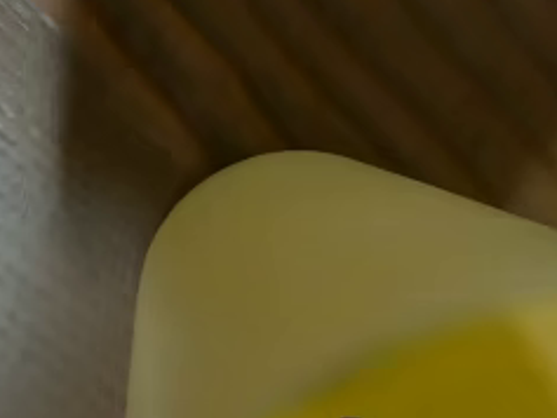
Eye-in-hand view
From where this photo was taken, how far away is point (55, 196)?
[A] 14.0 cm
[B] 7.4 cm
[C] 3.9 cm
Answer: A
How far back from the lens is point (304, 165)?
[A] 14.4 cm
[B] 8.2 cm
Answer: A
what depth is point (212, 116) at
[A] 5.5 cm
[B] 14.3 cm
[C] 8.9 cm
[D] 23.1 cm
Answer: B
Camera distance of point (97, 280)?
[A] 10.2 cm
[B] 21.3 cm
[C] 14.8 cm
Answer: C
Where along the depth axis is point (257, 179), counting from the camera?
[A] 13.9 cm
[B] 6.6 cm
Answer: A
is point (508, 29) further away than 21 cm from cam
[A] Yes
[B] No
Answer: B
